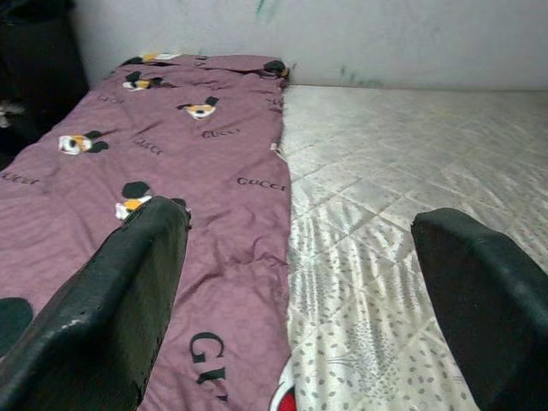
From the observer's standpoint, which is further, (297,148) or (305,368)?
(297,148)

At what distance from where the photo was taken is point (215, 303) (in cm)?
46.9

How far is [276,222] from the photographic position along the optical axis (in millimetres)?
626

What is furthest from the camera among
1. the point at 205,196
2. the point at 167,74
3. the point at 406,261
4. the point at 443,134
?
the point at 167,74

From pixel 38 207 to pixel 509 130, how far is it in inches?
47.28

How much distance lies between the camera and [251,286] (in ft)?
1.634

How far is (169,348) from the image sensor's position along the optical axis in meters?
0.413

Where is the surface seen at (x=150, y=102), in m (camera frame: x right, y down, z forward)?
(-0.360, -0.289, 1.027)

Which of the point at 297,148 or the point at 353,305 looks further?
the point at 297,148

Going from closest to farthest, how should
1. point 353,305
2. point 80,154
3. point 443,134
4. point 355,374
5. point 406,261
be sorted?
point 355,374 < point 353,305 < point 406,261 < point 80,154 < point 443,134

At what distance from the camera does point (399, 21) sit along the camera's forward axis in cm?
120.0

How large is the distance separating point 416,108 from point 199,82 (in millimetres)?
709

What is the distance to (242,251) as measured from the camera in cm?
56.3

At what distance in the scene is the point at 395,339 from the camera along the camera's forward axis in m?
0.461

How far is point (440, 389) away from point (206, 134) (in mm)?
709

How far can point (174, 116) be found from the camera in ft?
3.133

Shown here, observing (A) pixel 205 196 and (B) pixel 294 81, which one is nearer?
(A) pixel 205 196

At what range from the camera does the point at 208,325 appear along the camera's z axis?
0.439 metres

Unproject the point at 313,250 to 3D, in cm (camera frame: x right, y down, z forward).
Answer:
(6.7, 8.2, 59.6)

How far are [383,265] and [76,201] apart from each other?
560 millimetres

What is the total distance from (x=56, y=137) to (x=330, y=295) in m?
0.762

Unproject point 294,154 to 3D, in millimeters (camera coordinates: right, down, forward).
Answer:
(49, -116, 870)

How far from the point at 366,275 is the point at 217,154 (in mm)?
438
